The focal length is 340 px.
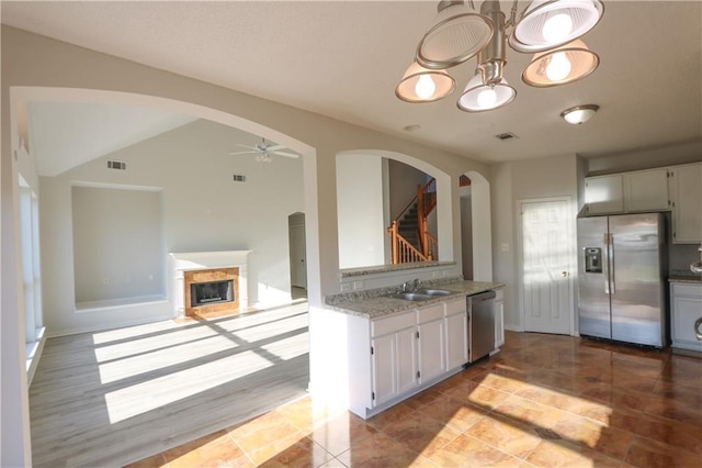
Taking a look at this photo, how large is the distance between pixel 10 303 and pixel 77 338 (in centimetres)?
474

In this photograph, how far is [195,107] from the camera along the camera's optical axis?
256 cm

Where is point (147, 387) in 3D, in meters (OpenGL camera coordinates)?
(-2.12, -1.59, -3.58)

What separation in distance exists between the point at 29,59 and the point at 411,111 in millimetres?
2720

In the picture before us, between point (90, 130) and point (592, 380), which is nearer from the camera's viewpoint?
point (592, 380)

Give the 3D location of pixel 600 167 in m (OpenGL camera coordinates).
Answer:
(3.86, 1.03, -5.33)

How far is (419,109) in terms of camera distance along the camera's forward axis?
3.20 m

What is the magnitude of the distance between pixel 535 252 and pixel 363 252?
13.3 feet

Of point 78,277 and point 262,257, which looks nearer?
point 78,277

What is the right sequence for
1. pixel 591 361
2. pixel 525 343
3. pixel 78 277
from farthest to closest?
1. pixel 78 277
2. pixel 525 343
3. pixel 591 361

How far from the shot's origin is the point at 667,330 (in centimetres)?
445

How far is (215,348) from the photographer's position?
4871mm

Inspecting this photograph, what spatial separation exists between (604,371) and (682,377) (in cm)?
67

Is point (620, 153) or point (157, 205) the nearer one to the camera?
point (620, 153)

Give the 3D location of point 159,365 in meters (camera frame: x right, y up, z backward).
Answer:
(-2.36, -1.61, -4.24)

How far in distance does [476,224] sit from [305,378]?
3725 mm

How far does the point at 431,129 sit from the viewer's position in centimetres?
378

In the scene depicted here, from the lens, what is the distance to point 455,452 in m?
2.38

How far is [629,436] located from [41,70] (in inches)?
177

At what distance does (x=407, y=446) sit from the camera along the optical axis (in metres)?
2.45

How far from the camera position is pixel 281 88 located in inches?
106

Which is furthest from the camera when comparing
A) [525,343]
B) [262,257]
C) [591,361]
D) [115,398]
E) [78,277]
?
[262,257]

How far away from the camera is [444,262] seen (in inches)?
181
